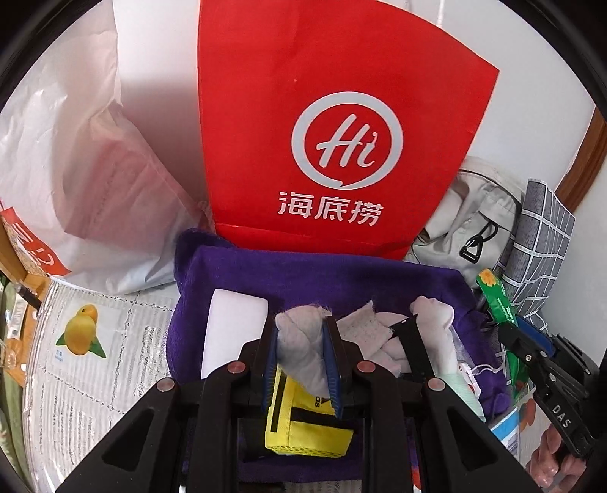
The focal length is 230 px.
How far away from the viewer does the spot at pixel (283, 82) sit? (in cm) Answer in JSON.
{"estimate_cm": 12}
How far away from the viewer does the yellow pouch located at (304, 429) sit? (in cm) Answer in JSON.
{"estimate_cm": 13}
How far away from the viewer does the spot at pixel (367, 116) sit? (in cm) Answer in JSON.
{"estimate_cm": 14}
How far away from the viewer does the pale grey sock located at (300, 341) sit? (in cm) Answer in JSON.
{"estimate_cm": 11}
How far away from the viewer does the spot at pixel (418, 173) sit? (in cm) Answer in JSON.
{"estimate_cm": 17}
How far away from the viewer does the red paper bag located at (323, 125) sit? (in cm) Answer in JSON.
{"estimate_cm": 14}
